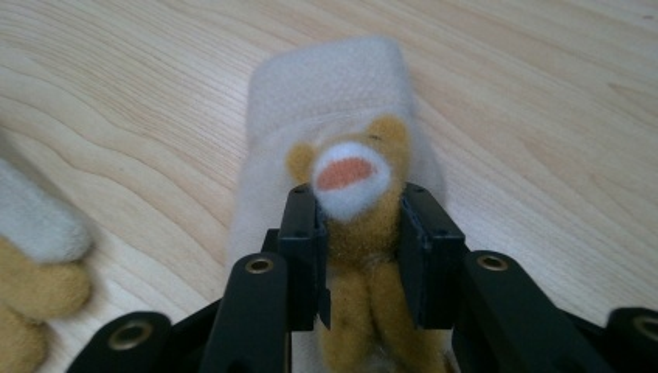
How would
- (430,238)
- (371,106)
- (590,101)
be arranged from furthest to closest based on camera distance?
(590,101) → (371,106) → (430,238)

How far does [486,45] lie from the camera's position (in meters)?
0.185

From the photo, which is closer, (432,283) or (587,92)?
(432,283)

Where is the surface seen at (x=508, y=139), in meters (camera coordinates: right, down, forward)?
(0.087, -0.023, 0.162)

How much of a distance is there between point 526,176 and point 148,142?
0.594 feet

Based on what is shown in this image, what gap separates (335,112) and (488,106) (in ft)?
0.284

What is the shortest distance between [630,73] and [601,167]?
6.3cm

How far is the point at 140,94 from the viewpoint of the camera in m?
0.178

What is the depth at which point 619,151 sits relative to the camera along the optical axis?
0.519 feet

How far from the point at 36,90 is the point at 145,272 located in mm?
126

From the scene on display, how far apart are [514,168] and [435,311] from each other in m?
0.110

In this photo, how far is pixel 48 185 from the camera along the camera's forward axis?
15.8 cm

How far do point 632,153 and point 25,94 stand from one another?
0.309 metres

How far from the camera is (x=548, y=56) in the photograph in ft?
0.595

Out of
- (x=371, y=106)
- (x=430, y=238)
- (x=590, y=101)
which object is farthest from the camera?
(x=590, y=101)

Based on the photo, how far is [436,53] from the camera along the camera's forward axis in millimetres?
183

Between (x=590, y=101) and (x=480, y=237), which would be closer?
(x=480, y=237)

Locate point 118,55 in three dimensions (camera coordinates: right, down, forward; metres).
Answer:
(-0.119, -0.074, 0.189)

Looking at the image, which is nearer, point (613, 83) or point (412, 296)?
point (412, 296)

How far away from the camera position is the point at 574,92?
172mm

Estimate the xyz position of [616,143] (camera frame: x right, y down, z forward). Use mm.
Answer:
(138, -20, 160)

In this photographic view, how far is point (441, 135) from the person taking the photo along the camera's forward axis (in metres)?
0.163

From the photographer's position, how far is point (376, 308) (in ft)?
0.267
